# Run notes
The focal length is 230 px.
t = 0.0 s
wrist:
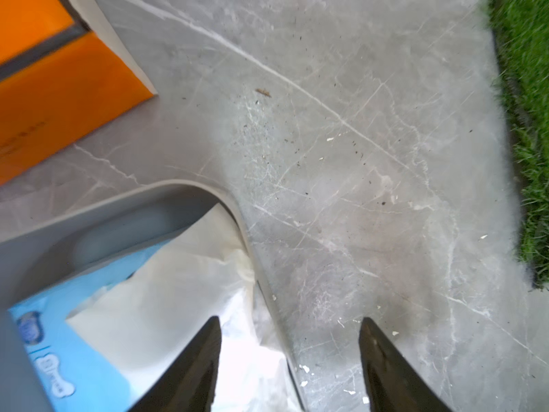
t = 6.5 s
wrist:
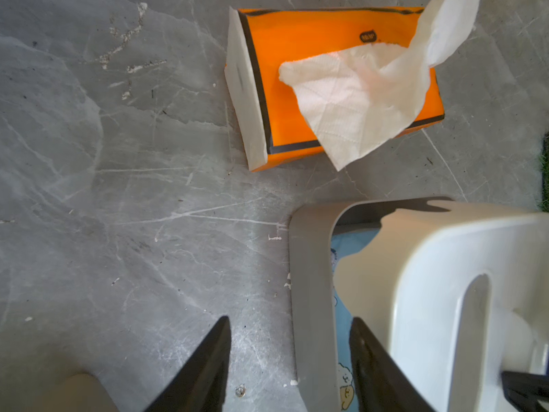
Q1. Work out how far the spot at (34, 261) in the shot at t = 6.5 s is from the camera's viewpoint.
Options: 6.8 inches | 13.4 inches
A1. 6.8 inches

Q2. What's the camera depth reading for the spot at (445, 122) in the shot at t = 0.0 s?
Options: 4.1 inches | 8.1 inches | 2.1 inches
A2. 8.1 inches

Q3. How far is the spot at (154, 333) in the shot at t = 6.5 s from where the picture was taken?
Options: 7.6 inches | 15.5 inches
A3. 7.6 inches

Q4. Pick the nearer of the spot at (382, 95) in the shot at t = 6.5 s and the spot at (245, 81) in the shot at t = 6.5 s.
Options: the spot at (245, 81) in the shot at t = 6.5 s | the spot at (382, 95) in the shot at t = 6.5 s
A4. the spot at (382, 95) in the shot at t = 6.5 s

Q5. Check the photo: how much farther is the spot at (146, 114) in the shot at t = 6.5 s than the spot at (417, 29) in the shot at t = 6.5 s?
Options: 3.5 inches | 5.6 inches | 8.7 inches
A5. 3.5 inches

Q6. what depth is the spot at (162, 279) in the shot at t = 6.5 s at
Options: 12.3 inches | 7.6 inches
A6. 7.6 inches

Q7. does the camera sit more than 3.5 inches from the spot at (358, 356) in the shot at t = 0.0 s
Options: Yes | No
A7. Yes

